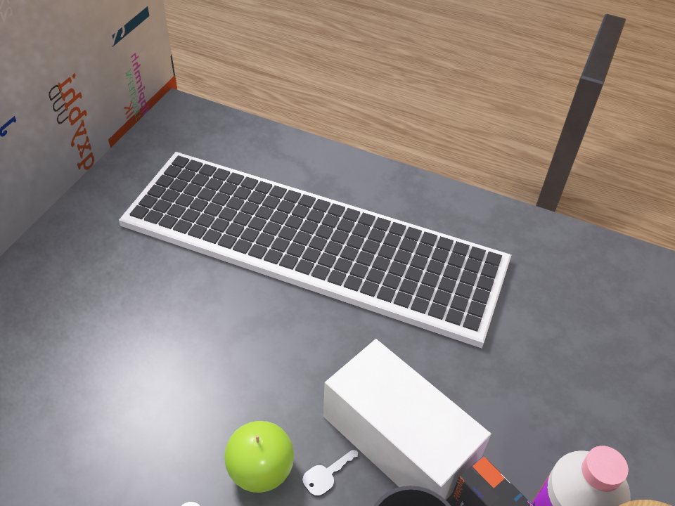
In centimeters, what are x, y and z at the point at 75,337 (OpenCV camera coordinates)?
(-26.9, 8.7, 73.9)

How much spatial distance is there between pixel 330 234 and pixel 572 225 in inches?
11.62

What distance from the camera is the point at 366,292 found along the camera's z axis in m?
0.770

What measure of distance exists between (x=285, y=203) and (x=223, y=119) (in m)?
0.198

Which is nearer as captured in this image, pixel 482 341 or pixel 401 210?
pixel 482 341

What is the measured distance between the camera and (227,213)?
839mm

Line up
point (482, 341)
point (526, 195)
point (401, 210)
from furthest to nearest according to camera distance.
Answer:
point (526, 195) → point (401, 210) → point (482, 341)

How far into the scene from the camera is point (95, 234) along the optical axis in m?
0.833

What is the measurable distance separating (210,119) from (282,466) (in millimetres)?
527

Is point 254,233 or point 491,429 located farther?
point 254,233

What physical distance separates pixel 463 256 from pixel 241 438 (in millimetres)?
336

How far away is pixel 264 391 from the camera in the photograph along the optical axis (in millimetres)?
706

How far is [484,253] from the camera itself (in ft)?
2.664

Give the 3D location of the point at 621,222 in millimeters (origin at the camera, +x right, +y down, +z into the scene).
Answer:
(762, -82, 1935)

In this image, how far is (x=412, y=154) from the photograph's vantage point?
208.5cm

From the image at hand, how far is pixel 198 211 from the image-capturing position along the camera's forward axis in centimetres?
84.3

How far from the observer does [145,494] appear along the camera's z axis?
25.01 inches

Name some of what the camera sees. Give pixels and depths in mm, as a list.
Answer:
- keyboard (324, 246): 814 mm
- box (402, 421): 619 mm
